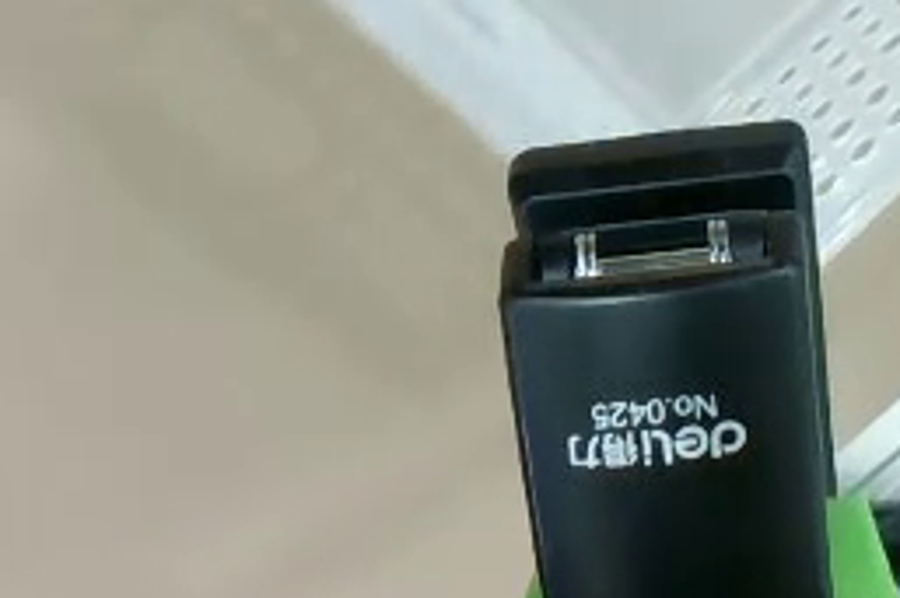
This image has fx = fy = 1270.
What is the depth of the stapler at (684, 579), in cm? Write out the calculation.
Real span ≈ 2.7 cm
Edge pixels: (539, 592), (832, 566)
Span in the image = √((832 - 539)² + (592 - 566)²) = 294 px
Distance = focal length · real span / span in the image = 1270 · 2.7 / 294 = 11.7 cm
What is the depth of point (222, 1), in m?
0.306
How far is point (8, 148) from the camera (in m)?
0.308
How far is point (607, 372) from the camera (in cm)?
11.0
